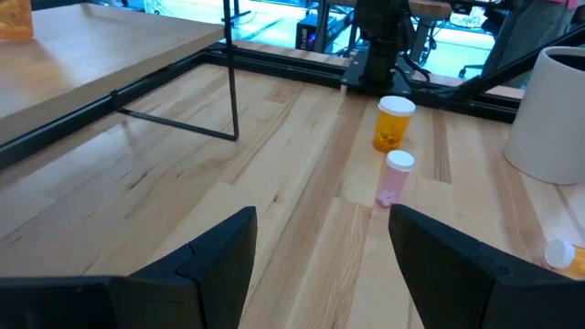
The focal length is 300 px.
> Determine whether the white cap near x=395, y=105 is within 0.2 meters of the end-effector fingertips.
No
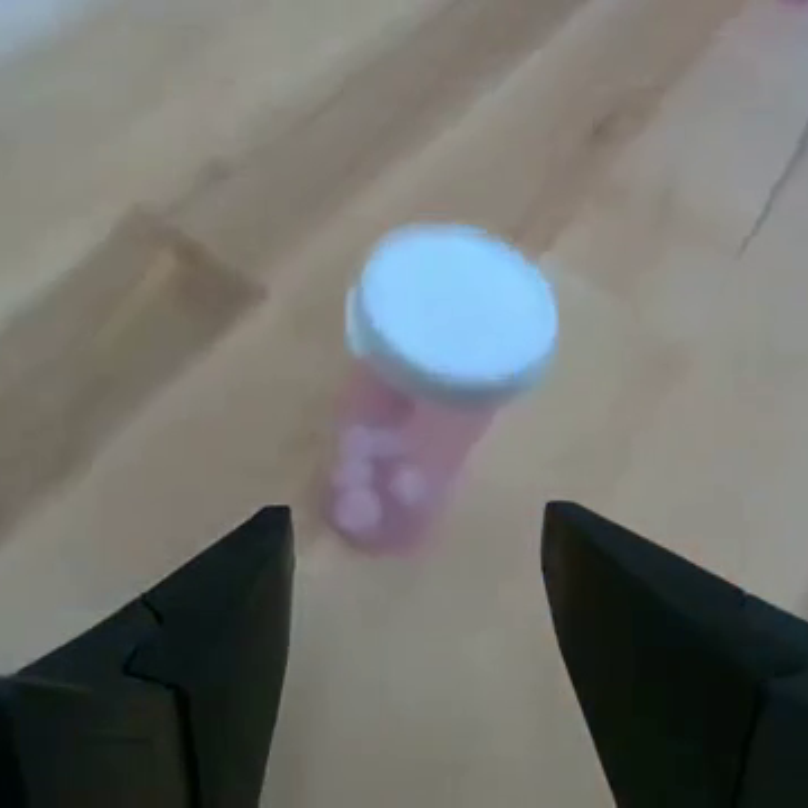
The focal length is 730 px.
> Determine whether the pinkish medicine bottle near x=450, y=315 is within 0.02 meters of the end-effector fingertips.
No
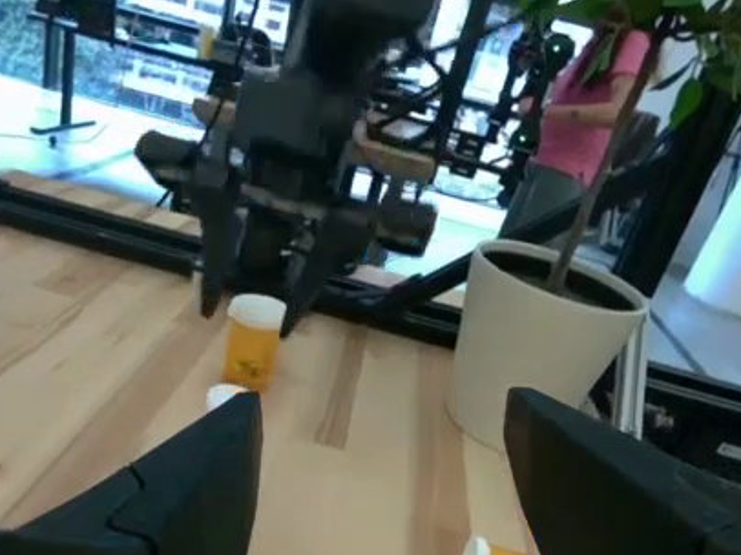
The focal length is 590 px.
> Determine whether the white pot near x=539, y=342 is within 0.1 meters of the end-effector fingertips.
No
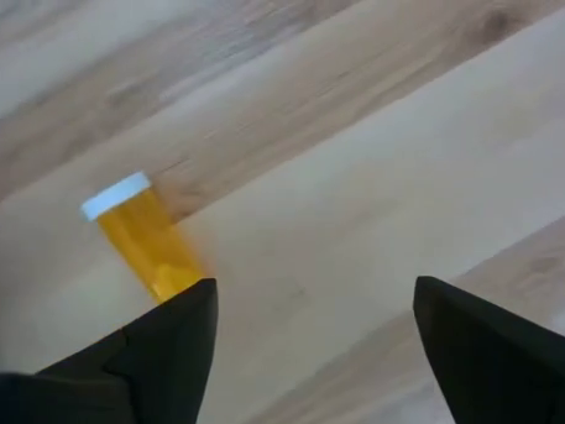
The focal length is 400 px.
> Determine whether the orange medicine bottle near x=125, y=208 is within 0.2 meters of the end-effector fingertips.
Yes
